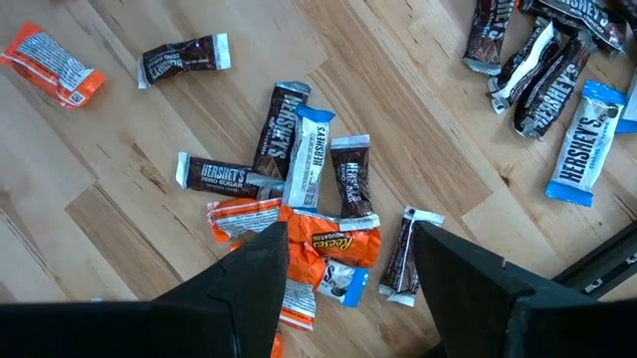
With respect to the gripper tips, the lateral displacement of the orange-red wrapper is 0.3 centimetres to the left.
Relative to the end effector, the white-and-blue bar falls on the left.
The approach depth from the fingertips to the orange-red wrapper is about 12.6 centimetres.
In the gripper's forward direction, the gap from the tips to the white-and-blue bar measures 14.5 centimetres.
